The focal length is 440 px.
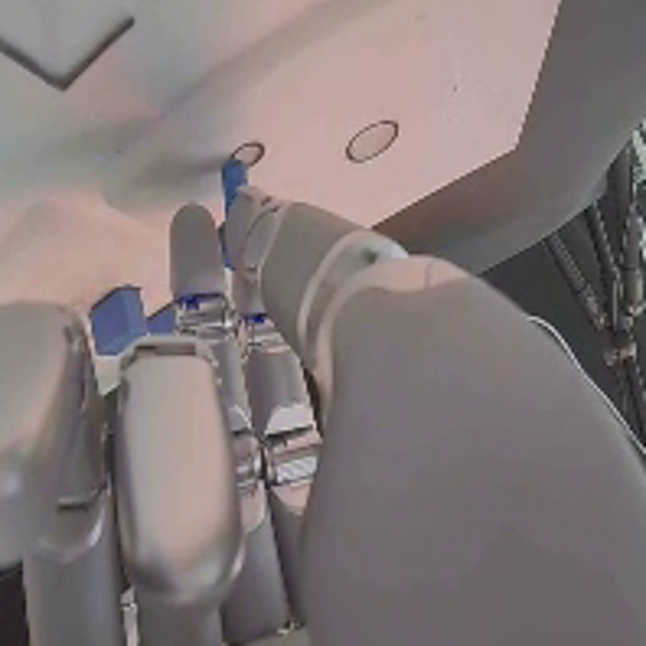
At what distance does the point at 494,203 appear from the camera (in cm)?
33.7

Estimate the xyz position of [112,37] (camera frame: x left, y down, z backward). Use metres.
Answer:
(0.037, -0.040, -0.067)

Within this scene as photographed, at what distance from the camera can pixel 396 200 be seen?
242 mm

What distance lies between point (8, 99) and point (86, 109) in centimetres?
2.0

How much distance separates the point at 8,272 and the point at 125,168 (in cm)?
5.8

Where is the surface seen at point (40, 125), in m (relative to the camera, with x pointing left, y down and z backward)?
(0.071, -0.040, -0.095)

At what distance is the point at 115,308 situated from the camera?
17.6cm

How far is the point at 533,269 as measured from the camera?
63.1 centimetres

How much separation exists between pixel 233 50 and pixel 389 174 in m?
0.115

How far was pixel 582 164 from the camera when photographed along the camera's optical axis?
0.349 metres

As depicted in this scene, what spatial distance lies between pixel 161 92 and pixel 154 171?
0.029 metres

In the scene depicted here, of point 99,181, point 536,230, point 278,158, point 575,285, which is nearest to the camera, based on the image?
point 99,181

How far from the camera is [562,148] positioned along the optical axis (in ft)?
0.941

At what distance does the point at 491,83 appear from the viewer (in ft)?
0.556

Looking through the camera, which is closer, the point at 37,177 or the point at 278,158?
the point at 37,177

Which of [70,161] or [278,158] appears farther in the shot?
[278,158]

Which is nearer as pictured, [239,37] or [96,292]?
[239,37]

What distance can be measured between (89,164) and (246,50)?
52 millimetres

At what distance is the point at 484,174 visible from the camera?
270 mm

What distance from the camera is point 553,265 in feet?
2.077

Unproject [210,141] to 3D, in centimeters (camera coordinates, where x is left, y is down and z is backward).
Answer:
(3.5, -4.4, -13.0)

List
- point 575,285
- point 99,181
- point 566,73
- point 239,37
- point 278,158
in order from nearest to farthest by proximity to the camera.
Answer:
point 239,37 < point 99,181 < point 278,158 < point 566,73 < point 575,285

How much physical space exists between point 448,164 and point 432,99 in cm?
6.9
